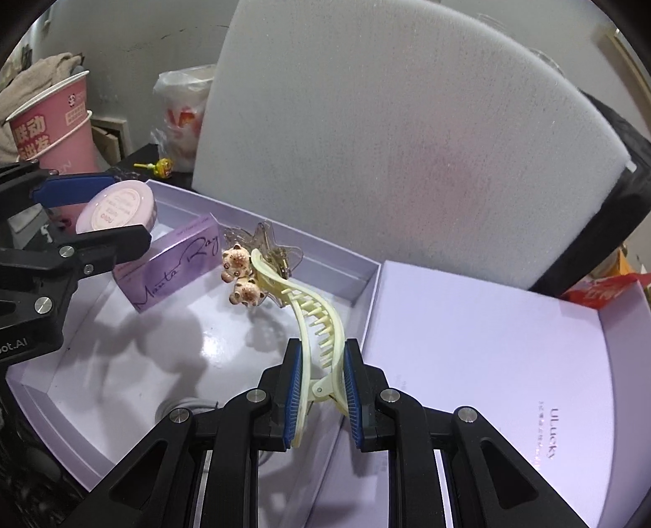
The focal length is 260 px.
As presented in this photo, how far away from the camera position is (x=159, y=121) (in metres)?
0.233

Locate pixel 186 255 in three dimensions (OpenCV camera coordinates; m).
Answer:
(-0.104, -0.008, 0.172)

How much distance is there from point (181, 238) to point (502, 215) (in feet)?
0.724

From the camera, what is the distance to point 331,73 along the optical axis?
142mm

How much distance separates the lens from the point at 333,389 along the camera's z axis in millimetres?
96

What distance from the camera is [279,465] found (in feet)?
0.418

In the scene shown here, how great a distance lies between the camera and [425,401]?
11.1cm

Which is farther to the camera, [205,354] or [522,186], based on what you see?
[205,354]

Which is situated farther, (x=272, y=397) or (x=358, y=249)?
(x=358, y=249)

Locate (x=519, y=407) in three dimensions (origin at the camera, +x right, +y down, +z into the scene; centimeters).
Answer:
(11.1, 7.9, 9.7)

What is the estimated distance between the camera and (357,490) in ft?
0.272

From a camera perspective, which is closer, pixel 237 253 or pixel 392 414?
pixel 392 414

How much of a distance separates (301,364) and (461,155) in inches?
5.86

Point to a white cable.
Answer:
[166,408]

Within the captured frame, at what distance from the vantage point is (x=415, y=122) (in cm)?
13.7

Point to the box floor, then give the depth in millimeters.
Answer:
(161, 348), 155 millimeters

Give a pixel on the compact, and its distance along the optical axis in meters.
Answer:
(116, 206), 0.104 meters

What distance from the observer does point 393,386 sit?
11.8cm

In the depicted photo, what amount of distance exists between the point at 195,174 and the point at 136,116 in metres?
0.595

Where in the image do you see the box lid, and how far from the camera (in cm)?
(494, 348), 12.5 cm

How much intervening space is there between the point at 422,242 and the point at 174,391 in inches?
8.18

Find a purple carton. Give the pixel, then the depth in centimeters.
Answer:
(174, 265), 16.9 centimeters
